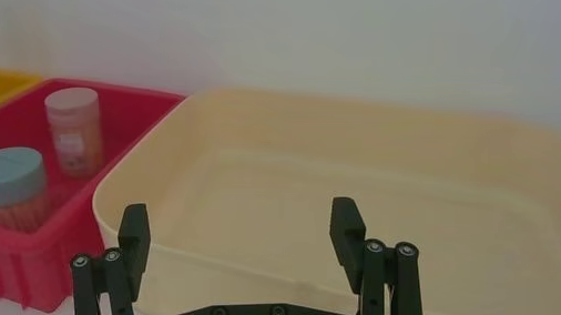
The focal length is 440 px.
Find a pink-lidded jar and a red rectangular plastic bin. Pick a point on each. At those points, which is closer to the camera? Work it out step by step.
Pink-lidded jar: at (71, 108), depth ≈ 40.3 cm
Red rectangular plastic bin: at (34, 264), depth ≈ 27.0 cm
Compare the depths: 27.0 < 40.3
Closer to the camera: red rectangular plastic bin
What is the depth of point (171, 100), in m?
0.457
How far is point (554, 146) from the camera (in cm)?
38.3
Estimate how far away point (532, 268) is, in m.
0.321
